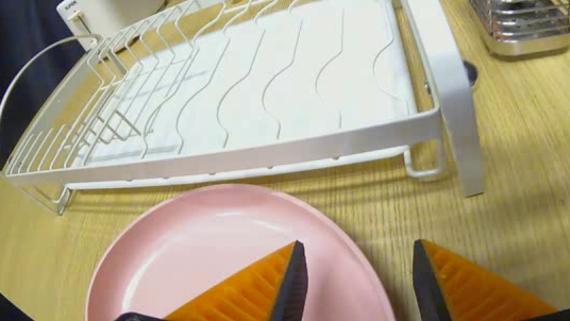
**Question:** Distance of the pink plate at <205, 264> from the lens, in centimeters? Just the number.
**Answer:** 20.2

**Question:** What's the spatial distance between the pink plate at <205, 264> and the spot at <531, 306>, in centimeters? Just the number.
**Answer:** 17.3

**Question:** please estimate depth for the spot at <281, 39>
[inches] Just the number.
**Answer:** 12.7

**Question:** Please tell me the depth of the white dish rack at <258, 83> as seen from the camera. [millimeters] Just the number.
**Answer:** 299

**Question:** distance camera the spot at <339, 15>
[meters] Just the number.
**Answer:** 0.310

